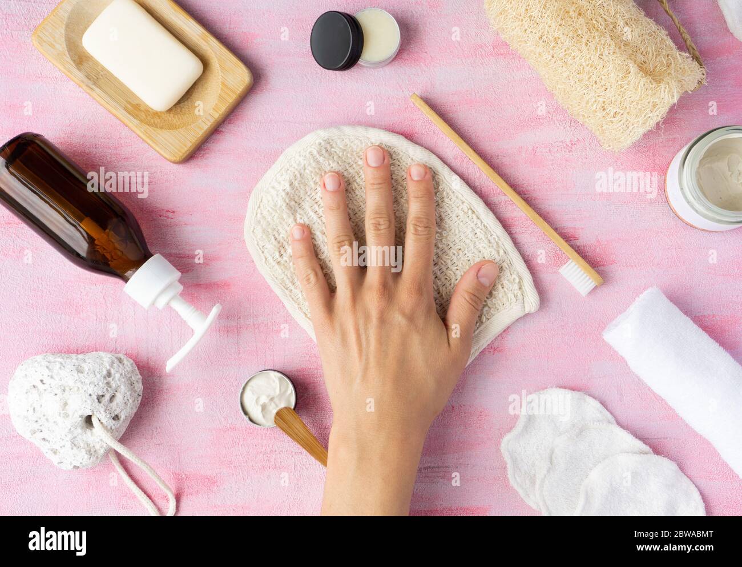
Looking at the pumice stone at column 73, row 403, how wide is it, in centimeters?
7.7 centimeters.
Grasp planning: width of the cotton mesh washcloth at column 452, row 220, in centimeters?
14.8 centimeters.
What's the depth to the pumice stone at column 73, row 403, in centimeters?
43.8 centimeters.
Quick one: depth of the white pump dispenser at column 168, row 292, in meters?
0.438 meters.
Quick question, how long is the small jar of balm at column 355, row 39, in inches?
2.4 inches.
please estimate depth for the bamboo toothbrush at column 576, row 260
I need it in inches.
17.6 inches.
